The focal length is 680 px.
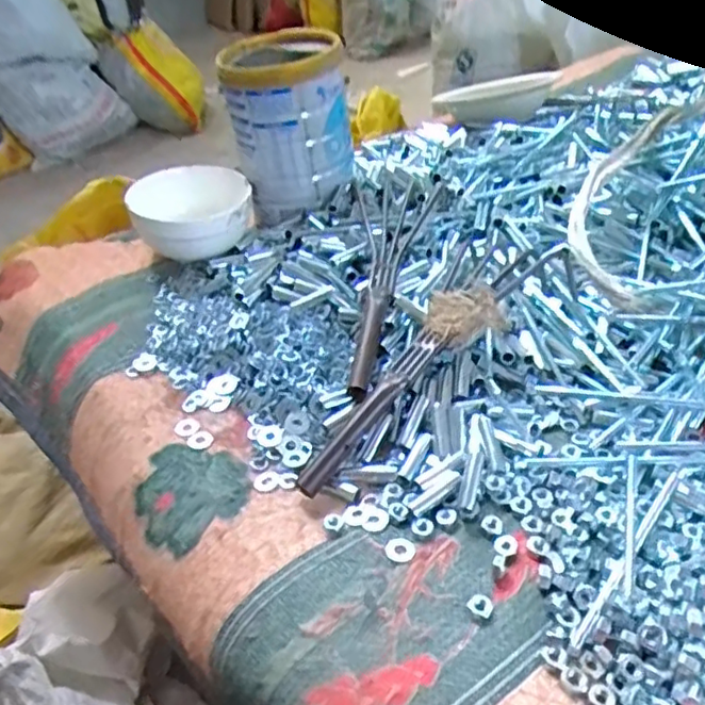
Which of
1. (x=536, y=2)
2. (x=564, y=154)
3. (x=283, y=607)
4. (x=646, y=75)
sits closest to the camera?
(x=283, y=607)

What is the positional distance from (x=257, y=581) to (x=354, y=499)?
0.09 m

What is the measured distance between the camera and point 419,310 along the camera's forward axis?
569mm

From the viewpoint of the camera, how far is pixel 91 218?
896 millimetres

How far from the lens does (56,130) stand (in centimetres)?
238.1

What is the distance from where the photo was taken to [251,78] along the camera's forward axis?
672 millimetres

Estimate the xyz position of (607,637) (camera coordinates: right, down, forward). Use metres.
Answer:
(0.141, 0.157, 0.375)

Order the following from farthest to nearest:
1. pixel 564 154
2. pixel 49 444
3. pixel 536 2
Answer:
pixel 536 2
pixel 564 154
pixel 49 444

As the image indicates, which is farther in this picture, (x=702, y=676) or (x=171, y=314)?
(x=171, y=314)

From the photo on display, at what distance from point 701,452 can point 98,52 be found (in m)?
2.60

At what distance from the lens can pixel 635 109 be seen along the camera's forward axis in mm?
822

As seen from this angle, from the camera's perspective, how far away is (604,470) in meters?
0.48

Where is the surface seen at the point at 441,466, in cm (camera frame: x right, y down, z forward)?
(6.2, 8.0, 47.7)

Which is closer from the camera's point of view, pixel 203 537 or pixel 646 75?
pixel 203 537

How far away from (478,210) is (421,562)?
15.85 inches

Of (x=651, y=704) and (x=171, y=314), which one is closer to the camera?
(x=651, y=704)

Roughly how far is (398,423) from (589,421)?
0.15 meters

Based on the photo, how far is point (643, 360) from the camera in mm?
550

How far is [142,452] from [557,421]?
322mm

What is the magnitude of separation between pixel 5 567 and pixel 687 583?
0.92 m

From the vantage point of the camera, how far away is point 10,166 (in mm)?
2184

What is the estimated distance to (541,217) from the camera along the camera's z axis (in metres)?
0.70

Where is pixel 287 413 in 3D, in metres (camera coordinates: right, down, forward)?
(-0.052, 0.048, 0.535)
